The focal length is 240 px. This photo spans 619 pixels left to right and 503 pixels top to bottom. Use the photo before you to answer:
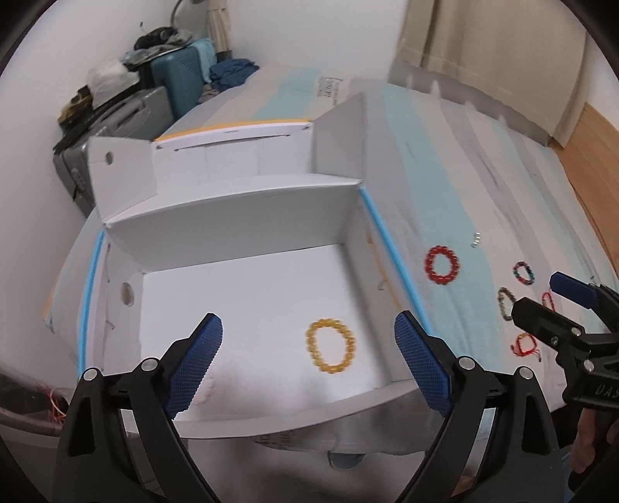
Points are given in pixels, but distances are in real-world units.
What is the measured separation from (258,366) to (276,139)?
1.339 feet

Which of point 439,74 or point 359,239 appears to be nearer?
point 359,239

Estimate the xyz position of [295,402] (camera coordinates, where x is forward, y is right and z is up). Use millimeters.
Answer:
(240, -15, -174)

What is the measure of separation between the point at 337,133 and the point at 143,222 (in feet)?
0.992

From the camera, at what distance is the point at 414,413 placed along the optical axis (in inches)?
9.27

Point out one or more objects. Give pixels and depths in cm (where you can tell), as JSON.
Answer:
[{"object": "curtain", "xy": [483, 46]}, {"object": "yellow bead bracelet", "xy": [330, 350]}, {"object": "white cardboard box", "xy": [247, 216], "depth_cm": 28.0}]

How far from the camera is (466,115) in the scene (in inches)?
32.22

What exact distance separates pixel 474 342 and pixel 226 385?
1.188ft

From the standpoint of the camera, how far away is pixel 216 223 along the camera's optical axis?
0.276m

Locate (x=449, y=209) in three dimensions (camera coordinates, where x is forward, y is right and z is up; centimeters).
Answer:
(45.1, 31.1, 9.9)

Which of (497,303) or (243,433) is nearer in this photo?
(243,433)

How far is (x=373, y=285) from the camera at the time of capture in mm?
281

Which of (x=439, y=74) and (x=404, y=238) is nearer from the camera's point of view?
(x=404, y=238)

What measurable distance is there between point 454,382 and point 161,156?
537 millimetres

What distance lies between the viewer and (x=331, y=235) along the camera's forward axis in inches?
13.68

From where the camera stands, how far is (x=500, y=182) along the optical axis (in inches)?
22.35

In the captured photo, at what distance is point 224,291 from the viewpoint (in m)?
0.312

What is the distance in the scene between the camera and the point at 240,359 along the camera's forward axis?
264 mm
